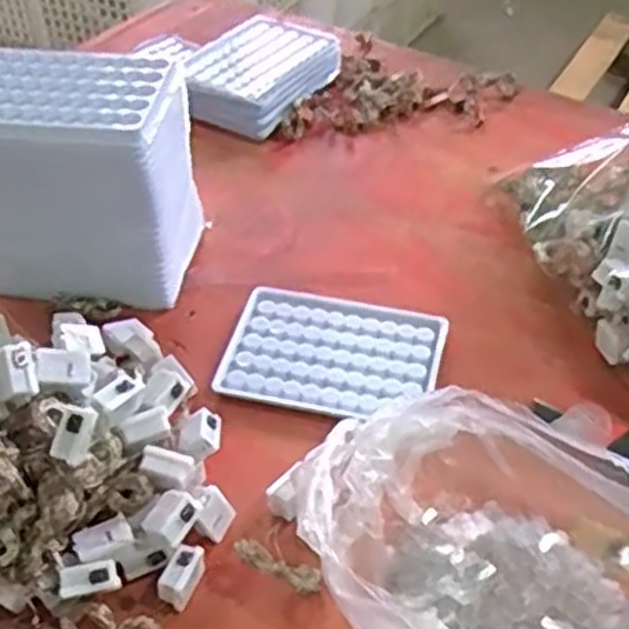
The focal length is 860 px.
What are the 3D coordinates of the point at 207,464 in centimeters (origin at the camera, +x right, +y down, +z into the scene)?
(-5.8, 8.1, 46.2)

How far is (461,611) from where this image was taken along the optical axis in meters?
0.409

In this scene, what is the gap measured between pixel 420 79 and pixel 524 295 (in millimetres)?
264

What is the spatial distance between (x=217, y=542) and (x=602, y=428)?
7.98 inches

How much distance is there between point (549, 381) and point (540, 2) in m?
1.695

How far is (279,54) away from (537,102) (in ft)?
0.746

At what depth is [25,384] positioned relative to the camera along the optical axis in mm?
416

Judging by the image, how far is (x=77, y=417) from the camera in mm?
395

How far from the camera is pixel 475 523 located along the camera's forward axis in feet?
1.478

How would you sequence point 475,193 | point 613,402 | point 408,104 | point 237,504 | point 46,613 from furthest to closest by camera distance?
point 408,104 > point 475,193 > point 613,402 > point 237,504 > point 46,613

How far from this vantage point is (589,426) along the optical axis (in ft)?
1.342

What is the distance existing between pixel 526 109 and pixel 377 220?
0.199m

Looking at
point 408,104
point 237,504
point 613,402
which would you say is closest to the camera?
point 237,504

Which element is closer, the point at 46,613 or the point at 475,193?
the point at 46,613

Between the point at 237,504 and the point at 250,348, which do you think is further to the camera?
the point at 250,348

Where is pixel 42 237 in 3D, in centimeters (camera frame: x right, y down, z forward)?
(-17.4, -4.9, 55.2)

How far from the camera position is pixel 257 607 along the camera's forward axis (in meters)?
0.420

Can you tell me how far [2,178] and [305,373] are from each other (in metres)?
0.216

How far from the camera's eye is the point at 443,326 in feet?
1.786

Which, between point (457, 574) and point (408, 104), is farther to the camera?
point (408, 104)

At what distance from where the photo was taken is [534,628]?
0.402 meters

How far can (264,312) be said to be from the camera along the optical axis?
1.833ft

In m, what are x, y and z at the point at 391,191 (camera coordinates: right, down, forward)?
(0.059, -0.095, 0.669)
